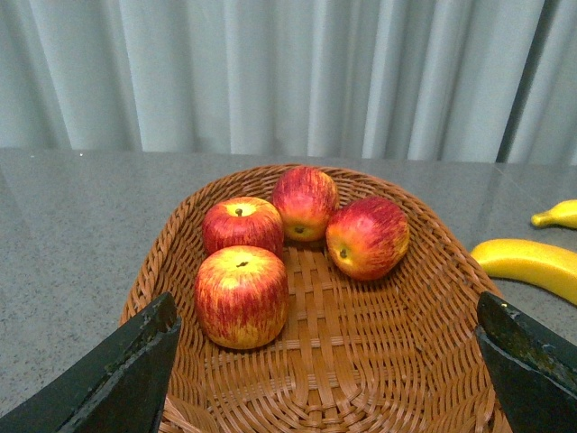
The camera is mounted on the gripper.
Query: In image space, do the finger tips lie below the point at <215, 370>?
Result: no
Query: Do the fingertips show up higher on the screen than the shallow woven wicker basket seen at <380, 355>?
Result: yes
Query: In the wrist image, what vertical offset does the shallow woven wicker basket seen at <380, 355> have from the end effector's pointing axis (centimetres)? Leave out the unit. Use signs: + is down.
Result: 14.2
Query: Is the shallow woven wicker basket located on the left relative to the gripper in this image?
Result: no
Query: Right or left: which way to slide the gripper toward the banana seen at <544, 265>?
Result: right
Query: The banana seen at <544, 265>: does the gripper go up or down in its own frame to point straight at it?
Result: down
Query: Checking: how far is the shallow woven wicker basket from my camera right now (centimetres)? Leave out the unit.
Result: 25.7
